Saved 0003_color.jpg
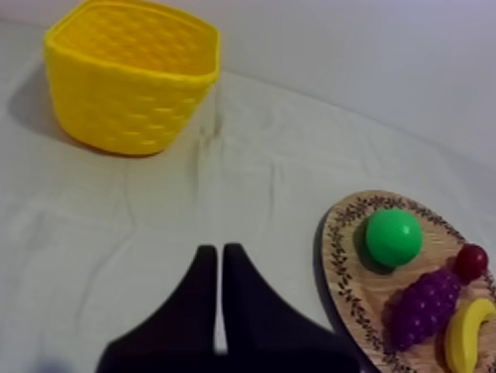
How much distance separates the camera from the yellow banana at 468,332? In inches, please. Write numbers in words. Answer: Fourteen inches
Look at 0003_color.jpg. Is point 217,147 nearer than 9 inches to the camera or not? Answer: No
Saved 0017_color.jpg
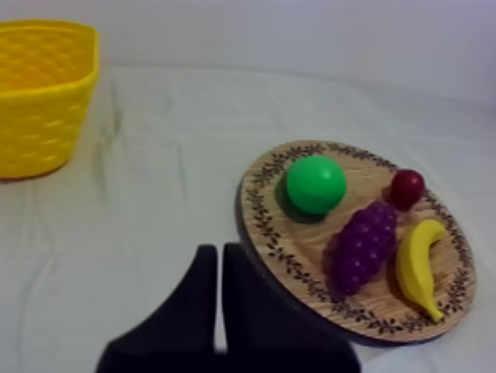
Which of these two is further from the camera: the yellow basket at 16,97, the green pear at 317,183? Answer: The green pear
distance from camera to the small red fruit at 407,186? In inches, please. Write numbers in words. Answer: Nineteen inches
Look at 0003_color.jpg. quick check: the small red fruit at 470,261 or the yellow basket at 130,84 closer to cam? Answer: The yellow basket
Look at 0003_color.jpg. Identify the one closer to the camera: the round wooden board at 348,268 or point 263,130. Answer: The round wooden board at 348,268
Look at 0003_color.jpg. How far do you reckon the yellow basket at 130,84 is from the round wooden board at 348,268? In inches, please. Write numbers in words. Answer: Twelve inches
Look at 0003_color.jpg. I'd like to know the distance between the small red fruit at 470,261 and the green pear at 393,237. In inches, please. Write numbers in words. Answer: Six inches
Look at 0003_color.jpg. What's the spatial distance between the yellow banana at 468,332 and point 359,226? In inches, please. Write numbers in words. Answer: Eight inches
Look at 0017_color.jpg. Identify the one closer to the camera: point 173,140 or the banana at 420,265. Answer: The banana at 420,265
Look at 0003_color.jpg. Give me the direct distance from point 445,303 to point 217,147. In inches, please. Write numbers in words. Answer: Thirteen inches
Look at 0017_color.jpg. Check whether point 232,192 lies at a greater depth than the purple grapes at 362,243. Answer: Yes
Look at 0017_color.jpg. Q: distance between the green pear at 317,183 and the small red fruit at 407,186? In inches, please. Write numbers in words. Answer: Six inches
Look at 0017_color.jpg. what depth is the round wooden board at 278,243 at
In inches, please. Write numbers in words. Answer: Sixteen inches
